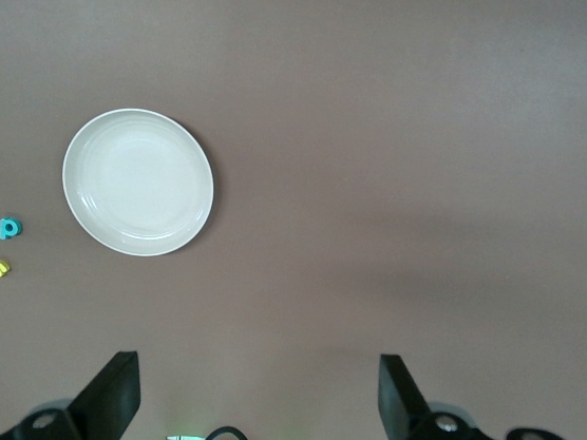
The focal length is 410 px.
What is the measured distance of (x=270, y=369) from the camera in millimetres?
651

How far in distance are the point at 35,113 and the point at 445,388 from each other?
0.735m

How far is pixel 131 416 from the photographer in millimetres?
140

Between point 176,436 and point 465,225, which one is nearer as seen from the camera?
point 465,225

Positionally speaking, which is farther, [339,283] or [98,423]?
[339,283]

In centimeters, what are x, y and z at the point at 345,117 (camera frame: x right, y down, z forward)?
(6.9, -13.6, 54.2)

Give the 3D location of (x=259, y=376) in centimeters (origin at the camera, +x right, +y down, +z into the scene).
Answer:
(-5.5, 25.0, 65.4)

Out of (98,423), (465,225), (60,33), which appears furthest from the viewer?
(465,225)

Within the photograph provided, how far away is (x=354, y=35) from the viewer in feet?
1.683

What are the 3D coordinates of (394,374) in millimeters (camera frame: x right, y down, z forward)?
(32, 49, 131)

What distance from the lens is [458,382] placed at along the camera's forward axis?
66.5cm

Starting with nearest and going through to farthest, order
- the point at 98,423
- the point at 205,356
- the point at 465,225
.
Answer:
the point at 98,423, the point at 465,225, the point at 205,356

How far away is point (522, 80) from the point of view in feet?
1.749

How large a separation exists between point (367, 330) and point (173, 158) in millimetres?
385

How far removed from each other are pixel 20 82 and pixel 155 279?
0.317m

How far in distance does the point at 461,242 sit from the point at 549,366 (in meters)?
0.273

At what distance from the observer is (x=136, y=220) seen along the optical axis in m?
0.573

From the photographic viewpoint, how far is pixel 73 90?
0.524 meters

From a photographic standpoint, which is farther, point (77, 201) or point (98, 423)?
point (77, 201)

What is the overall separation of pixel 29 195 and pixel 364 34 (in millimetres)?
505

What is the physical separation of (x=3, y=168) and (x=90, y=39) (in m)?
0.216

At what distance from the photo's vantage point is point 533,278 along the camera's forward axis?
2.020 feet

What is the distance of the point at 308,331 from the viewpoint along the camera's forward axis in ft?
2.075
